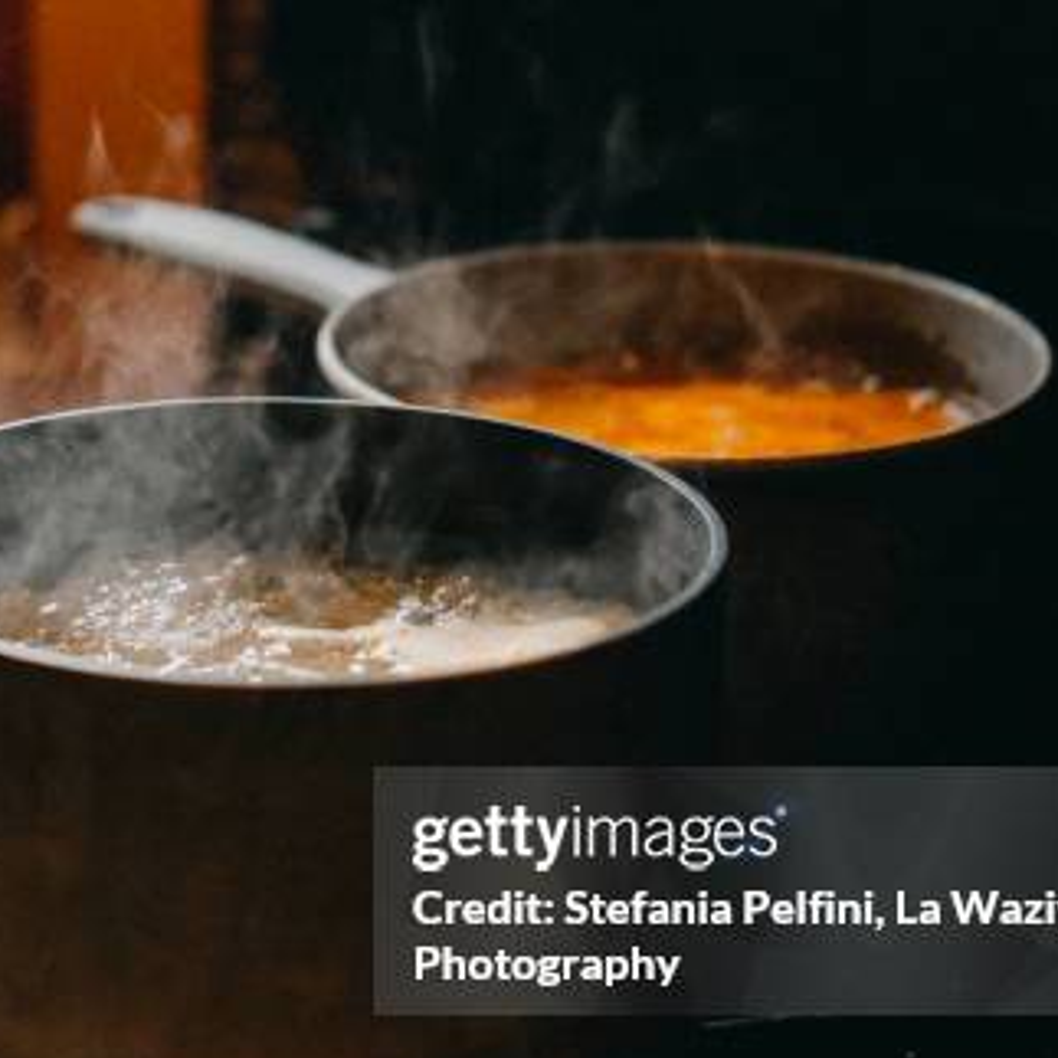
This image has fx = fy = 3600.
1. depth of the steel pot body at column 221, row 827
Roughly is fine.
69 centimeters
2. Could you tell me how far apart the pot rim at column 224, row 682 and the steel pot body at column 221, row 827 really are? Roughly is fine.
3 centimeters
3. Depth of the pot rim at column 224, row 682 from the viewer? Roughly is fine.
69 centimeters
